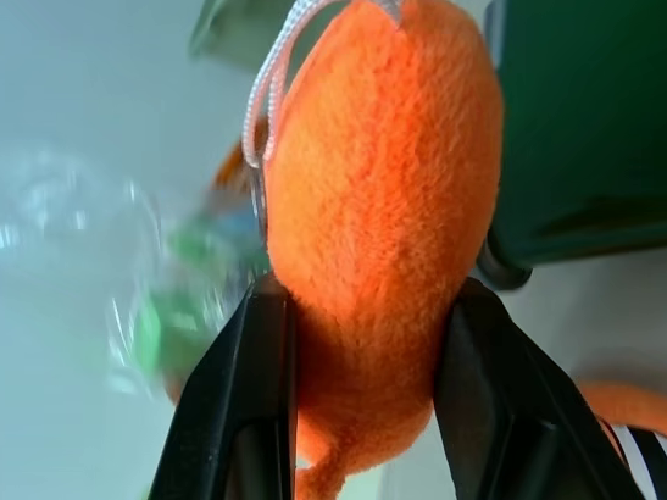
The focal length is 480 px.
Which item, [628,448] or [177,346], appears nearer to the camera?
[628,448]

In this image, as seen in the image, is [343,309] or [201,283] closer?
[343,309]

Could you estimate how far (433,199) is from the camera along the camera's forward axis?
7.1 centimetres

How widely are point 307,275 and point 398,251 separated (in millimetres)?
15

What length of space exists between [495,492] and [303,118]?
0.203 ft

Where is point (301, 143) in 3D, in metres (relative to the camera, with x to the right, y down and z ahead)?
(-0.005, -0.017, 0.075)

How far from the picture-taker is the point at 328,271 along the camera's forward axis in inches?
2.93

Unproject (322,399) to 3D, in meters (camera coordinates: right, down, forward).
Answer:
(-0.002, 0.026, 0.085)

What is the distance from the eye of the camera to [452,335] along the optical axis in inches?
3.12

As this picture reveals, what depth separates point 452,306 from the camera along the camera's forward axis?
8.1 centimetres

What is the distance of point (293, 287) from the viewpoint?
79mm

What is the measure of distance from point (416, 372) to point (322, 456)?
0.027 metres

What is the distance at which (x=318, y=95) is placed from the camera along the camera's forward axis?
0.238 feet

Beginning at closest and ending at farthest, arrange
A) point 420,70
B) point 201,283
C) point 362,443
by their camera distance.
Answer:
point 420,70 → point 362,443 → point 201,283

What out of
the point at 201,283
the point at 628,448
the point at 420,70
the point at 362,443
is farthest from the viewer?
the point at 201,283

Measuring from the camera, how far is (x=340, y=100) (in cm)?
7.0

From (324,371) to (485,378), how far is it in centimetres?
2.7

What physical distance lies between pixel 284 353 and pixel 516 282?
0.438 feet

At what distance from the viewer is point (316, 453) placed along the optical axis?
0.303ft

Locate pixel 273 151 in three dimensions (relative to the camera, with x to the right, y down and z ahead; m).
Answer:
(-0.010, -0.017, 0.081)

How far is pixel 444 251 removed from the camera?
0.241 feet

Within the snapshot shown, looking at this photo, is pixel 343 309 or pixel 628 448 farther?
pixel 628 448
